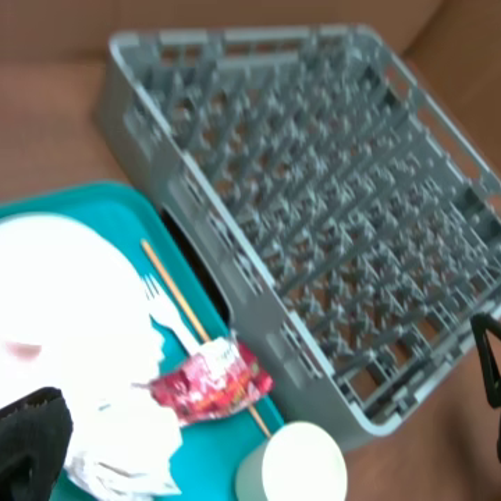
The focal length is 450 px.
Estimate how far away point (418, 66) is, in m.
1.033
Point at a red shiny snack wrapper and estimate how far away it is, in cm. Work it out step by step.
Position in the image: (220, 382)
Endpoints: (190, 356), (231, 414)
Size in the image = √((231 − 190)² + (414 − 356)²) = 71 px
Physical size ≈ 6.5 cm
Depth = focal length × physical size ÷ size in the image = 450 × 6.5 ÷ 71 = 41.2 cm
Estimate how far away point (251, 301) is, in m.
0.442
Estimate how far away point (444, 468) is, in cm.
52.5
